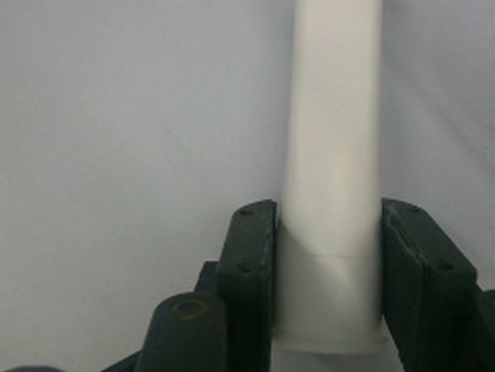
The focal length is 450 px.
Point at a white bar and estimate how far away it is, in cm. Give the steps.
Pixel: (331, 159)
Edge pixels: (286, 159), (376, 159)
Size in pixels = 376 - 286 = 90 px
True size ~ 1.7 cm
Depth = focal length * true size / size in pixels = 450 * 1.7 / 90 = 8.5 cm
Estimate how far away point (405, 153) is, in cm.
11.3
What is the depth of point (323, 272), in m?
0.082
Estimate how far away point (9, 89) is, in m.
0.121
